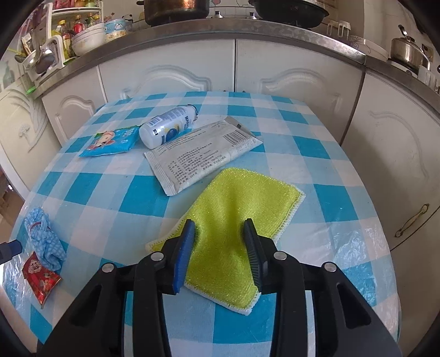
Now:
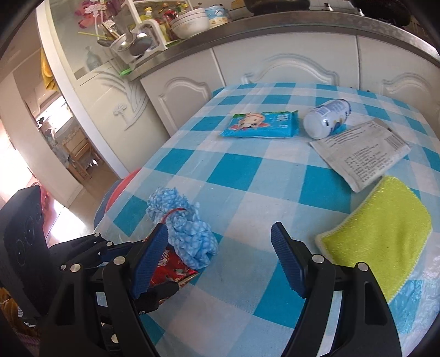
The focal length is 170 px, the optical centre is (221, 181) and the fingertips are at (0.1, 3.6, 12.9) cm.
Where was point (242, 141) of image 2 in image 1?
[93, 159]
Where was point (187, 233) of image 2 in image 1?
[36, 239]
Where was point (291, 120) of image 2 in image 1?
[134, 134]
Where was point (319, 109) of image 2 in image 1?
[152, 120]
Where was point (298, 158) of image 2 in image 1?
[129, 169]
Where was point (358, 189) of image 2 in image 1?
[174, 192]
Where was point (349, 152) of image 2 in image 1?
[174, 157]
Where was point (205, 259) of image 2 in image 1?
[52, 261]
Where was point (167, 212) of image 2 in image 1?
[32, 225]
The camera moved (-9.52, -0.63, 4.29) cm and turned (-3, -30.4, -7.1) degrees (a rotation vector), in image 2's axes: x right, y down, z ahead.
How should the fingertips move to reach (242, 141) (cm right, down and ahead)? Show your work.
Match in image 1: (93, 159)
Lens distortion: too large to triangulate
Depth ≈ 24.7 cm
Right of the camera ≈ 3.2 cm
Down from the camera ≈ -6.1 cm
Offset = (right, down, depth) - fingertips = (3.2, -6.1, 24.7) - (0.1, 3.6, 12.9) = (3.1, -9.7, 11.8) cm
Would closing now pinch that exact spot? no
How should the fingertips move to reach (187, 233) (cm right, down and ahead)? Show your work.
Match in image 1: (36, 239)
Lens distortion: too large to triangulate
Depth ≈ 12.1 cm
Right of the camera ≈ -2.5 cm
Down from the camera ≈ 3.9 cm
Offset = (right, down, depth) - fingertips = (-2.5, 3.9, 12.1) - (0.1, 3.6, 12.9) = (-2.6, 0.3, -0.8) cm
Would closing now pinch that exact spot? maybe
